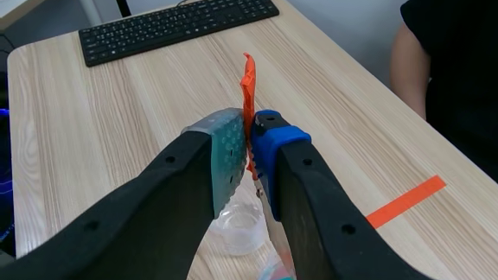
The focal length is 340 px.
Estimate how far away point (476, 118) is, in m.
0.62
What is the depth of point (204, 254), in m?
0.42
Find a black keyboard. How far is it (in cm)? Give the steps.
Position in the image: (108, 42)
Opposite edges: (82, 49), (270, 1)
Apparent size = √((270 - 82)² + (49 - 1)²) = 194 px
Actual size ≈ 41.4 cm
Distance = focal length × actual size / apparent size = 340 × 41.4 / 194 = 72.6 cm
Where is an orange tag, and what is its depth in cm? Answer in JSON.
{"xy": [248, 116], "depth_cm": 12.8}
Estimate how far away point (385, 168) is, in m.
0.51
